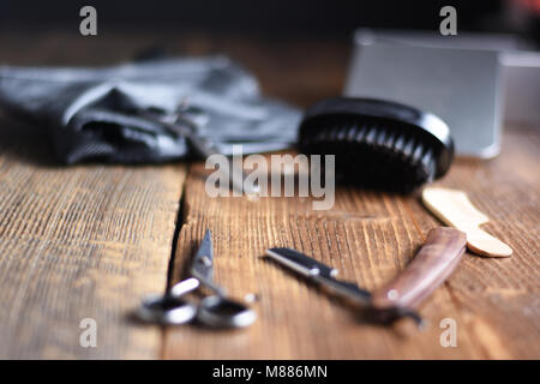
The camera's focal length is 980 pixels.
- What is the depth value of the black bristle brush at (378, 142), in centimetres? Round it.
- 78 centimetres
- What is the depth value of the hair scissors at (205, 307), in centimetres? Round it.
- 60 centimetres
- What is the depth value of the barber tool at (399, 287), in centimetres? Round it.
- 62 centimetres
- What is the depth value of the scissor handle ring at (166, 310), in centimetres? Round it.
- 60 centimetres
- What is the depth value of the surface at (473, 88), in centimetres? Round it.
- 97 centimetres
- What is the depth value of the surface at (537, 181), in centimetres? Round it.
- 88 centimetres
